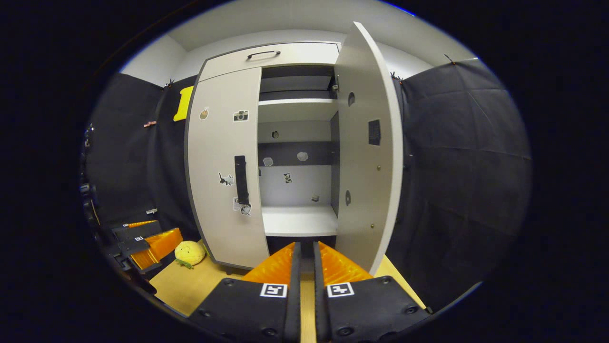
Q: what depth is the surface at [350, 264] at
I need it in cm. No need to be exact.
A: Measured from the camera, the surface at [350, 264] is 9 cm away.
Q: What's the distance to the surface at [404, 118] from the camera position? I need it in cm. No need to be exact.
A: Looking through the camera, the surface at [404, 118] is about 88 cm away.
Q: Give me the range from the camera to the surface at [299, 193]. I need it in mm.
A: The estimated depth of the surface at [299, 193] from the camera is 694 mm.
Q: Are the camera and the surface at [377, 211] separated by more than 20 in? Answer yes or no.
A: no
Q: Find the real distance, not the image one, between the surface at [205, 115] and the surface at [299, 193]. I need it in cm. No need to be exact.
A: A straight line from the surface at [205, 115] to the surface at [299, 193] would be 53 cm long.
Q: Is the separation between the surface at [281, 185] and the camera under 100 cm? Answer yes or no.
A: yes
